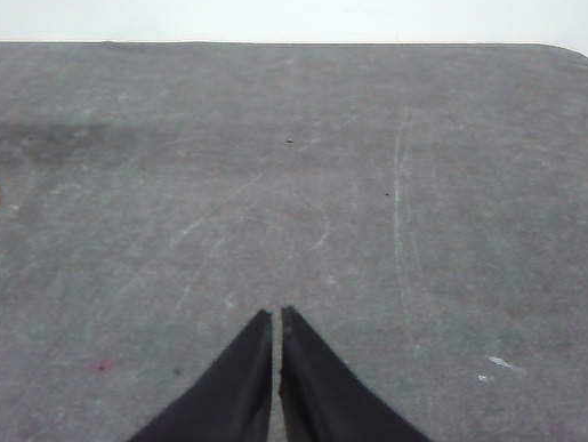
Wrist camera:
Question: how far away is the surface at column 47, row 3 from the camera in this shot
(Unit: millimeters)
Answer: Roughly 648 millimeters.

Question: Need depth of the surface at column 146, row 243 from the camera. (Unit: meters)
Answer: Approximately 0.328 meters.

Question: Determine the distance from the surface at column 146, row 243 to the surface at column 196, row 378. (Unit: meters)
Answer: 0.112 meters or so.

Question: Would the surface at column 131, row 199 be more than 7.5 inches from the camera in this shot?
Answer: yes

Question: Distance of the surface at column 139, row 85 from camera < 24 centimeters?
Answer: no

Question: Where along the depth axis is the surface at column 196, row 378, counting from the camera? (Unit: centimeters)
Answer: Maybe 24.6 centimeters.

